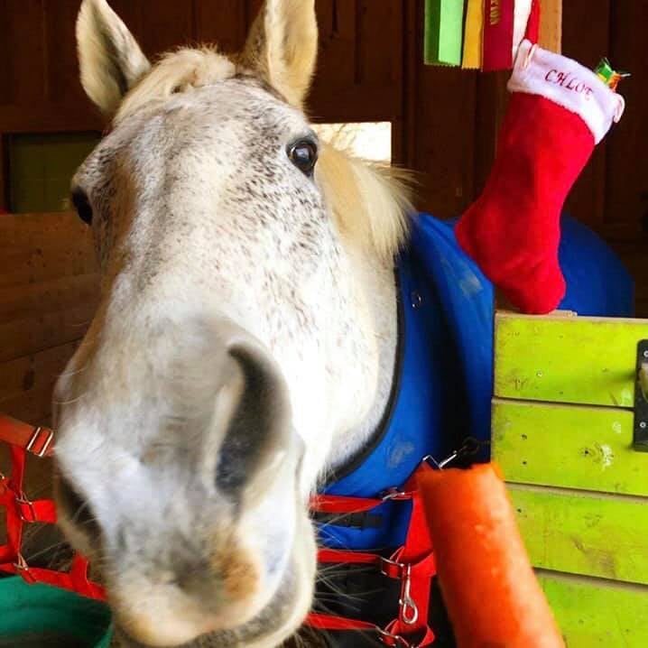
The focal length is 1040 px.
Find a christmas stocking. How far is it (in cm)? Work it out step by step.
Location: (535, 175)
Opposite edges: (505, 294), (568, 59)
Apparent size = sqrt((568 - 505)^2 + (294 - 59)^2) = 243 px
True size: about 40.7 cm
Depth = focal length * true size / apparent size = 1040 * 40.7 / 243 = 174.2 cm
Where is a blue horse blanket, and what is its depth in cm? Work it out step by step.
Location: (454, 363)
Opposite edges: (321, 541), (565, 217)
Apparent size = sqrt((565 - 321)^2 + (541 - 217)^2) = 406 px
True size: about 77.9 cm
Depth = focal length * true size / apparent size = 1040 * 77.9 / 406 = 199.5 cm
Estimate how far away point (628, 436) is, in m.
1.738
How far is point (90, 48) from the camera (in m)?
1.985
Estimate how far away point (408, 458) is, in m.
1.952
